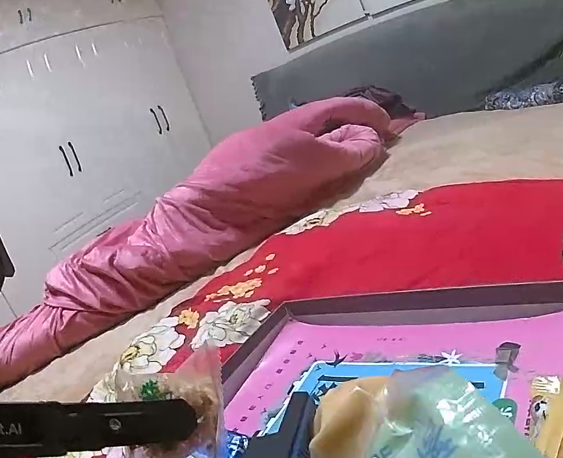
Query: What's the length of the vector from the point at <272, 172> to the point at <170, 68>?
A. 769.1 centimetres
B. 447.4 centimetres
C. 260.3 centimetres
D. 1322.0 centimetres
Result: C.
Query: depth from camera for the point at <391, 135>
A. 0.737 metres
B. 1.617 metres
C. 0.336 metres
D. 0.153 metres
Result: B.
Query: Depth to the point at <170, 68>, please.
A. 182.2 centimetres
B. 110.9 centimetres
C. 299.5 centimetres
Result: C.
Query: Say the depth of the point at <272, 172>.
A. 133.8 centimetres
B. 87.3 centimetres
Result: B.
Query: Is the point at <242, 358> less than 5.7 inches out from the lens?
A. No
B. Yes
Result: A.
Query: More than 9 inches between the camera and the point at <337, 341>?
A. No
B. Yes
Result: B.
